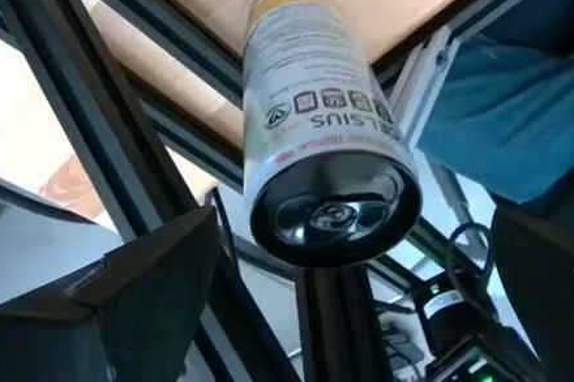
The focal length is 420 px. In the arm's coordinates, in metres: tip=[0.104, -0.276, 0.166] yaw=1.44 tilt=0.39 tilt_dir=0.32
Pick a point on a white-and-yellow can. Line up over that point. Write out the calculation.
White-and-yellow can: pixel (318, 108)
Going straight down, the gripper lands at: (325, 175)
Error right in the picture ≈ 0.003 m
Error up in the picture ≈ 0.010 m
Picture right, in the arm's axes = (cos(yaw), sin(yaw)) = (cos(1.44), sin(1.44)) = (0.130, 0.991)
Picture up, in the arm's axes = (-sin(yaw), cos(yaw)) = (-0.991, 0.130)
Move = error right · picture right + error up · picture up = 0.003 · (0.130, 0.991) + 0.010 · (-0.991, 0.130) = (-0.010, 0.004) m
Goal = tip + move = (0.104, -0.276) + (-0.010, 0.004) = (0.094, -0.272) m
Length of the move = √((-0.010)² + 0.004²) = 0.011 m
Lined up already (within 0.02 m)? 0.011 < 0.02, so yes
